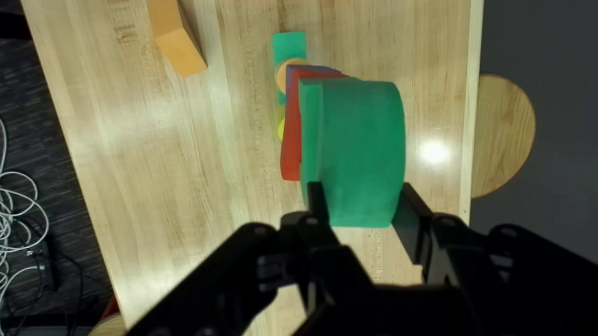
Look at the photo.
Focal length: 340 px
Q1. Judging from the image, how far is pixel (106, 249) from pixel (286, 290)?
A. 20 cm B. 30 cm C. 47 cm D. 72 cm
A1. B

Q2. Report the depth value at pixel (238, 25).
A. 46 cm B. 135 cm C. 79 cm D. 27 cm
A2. A

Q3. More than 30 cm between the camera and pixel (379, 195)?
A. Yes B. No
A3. B

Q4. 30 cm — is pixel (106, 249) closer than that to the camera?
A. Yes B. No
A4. B

